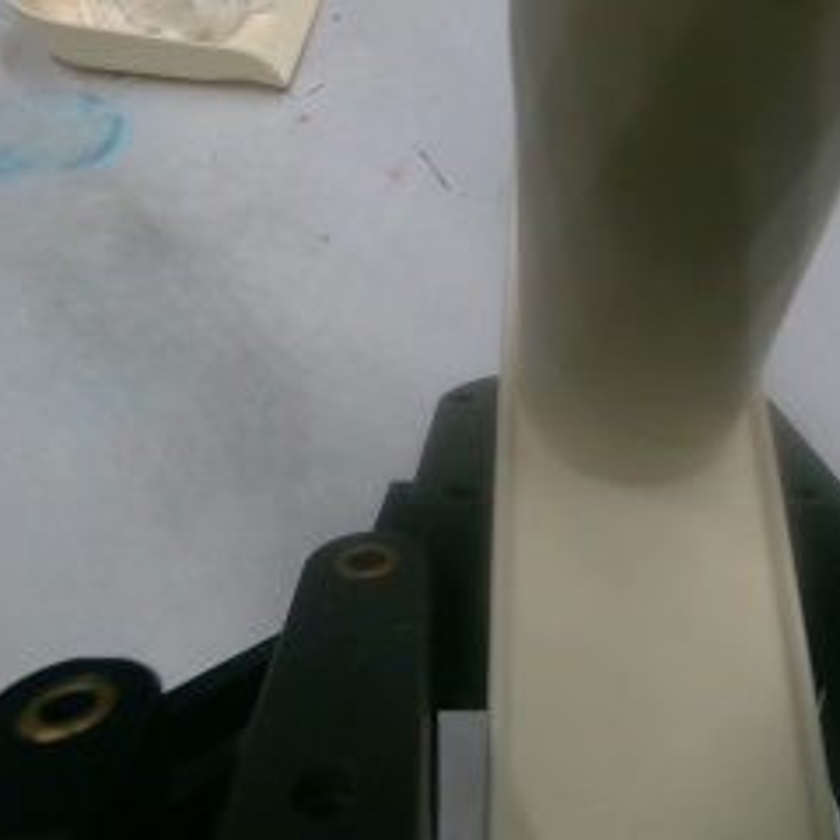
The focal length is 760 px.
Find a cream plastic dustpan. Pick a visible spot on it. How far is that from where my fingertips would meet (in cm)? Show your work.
Where the fingertips would meet: pixel (598, 463), depth ≈ 11.2 cm
Cream plastic dustpan: pixel (257, 54), depth ≈ 27.0 cm
Forward = object depth - fingertip depth = 27.0 - 11.2 = 15.8 cm
Right of the fingertips ≈ -10.9 cm
Down from the fingertips ≈ -13.7 cm
Total distance = sqrt(forward^2 + right^2 + down^2) = sqrt(15.8^2 + (-10.9)^2 + (-13.7)^2) = 23.6 cm
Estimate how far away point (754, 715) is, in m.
0.067
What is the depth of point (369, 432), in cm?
20.6
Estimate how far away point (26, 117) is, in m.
0.261
